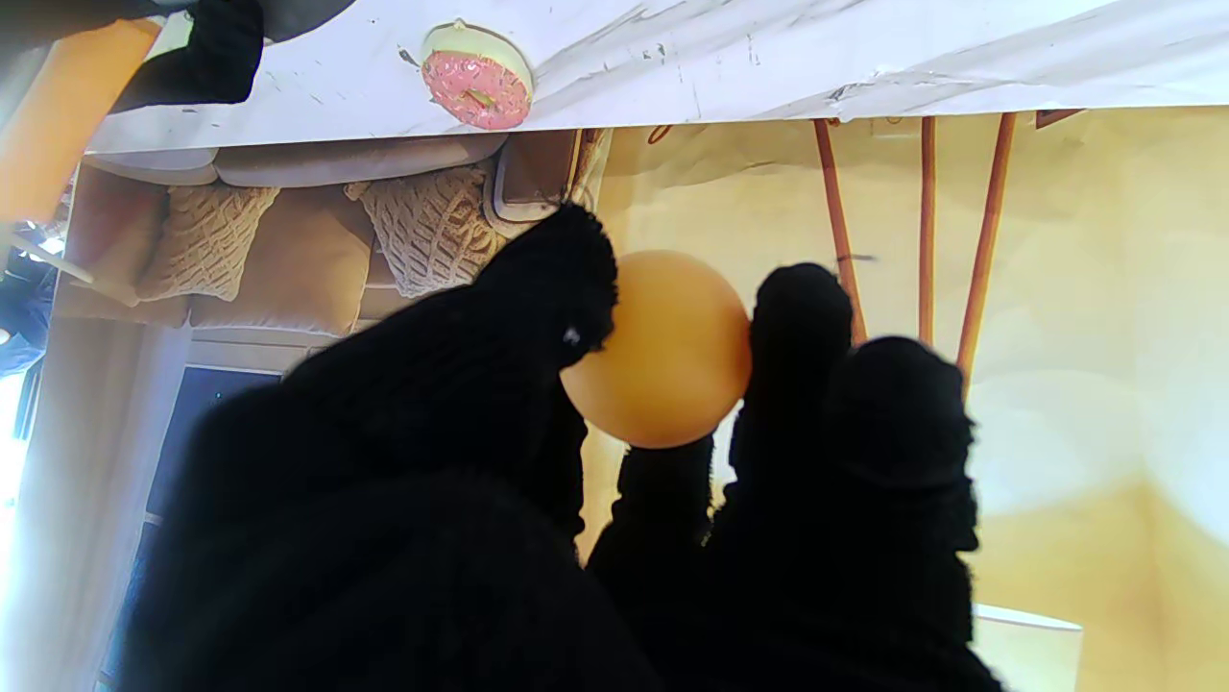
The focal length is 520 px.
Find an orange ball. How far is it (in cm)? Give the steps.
Position in the image: (655, 387)
Edge pixels: (624, 439), (712, 268)
Size in the image = sqrt((712 - 624)^2 + (439 - 268)^2) = 192 px
Real size ≈ 4.2 cm
Depth = focal length * real size / size in the image = 520 * 4.2 / 192 = 11.4 cm
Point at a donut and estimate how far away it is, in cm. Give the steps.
Position in the image: (475, 70)
Edge pixels: (424, 59), (531, 96)
Size in the image = sqrt((531 - 424)^2 + (96 - 59)^2) = 113 px
Real size ≈ 8.2 cm
Depth = focal length * real size / size in the image = 520 * 8.2 / 113 = 37.7 cm
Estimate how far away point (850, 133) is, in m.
0.510
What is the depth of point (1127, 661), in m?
0.376
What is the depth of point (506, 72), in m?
0.386
